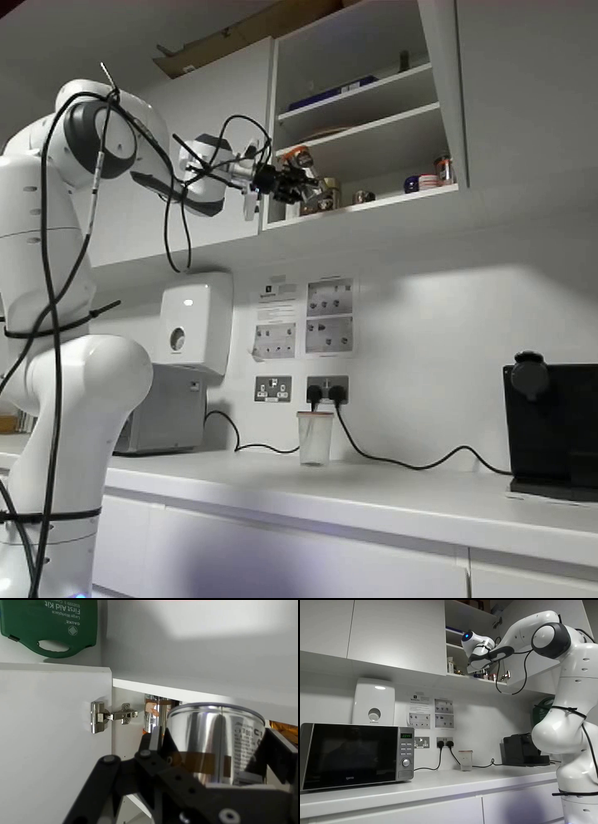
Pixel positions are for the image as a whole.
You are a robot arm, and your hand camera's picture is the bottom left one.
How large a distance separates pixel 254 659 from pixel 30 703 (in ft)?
1.575

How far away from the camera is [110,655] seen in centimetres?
102.4

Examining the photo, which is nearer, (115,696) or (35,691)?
(35,691)

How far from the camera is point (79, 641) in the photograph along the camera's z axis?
0.935 meters

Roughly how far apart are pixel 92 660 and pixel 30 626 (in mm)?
303

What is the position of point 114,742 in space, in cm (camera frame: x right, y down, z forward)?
(-8.1, 7.3, 51.3)

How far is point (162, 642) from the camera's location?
0.733m

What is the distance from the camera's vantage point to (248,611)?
0.484 metres

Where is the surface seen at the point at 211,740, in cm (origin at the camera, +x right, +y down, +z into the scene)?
(3.9, 1.7, 13.0)

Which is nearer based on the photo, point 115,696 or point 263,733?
point 263,733

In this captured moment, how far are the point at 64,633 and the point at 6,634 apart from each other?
0.196 metres

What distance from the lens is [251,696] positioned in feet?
0.866

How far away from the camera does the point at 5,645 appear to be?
0.846 metres

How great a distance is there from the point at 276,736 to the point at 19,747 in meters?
0.417

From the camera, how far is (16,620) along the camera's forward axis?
78.7 cm

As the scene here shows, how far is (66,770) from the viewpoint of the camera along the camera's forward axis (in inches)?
18.05

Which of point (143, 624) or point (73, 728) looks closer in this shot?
point (73, 728)
